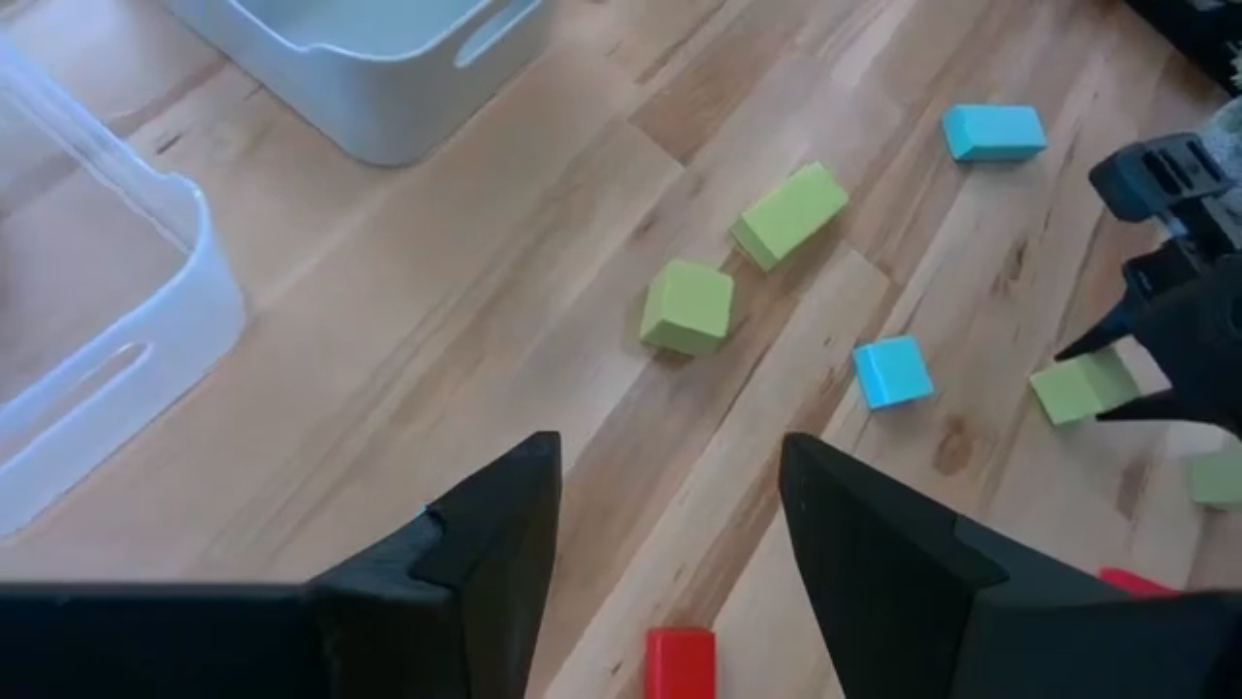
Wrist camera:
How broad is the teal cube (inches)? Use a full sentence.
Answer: Measured across, the teal cube comes to 1.4 in.
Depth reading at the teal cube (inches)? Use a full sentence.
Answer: Relative to the camera, the teal cube sits at a depth of 12.2 in.
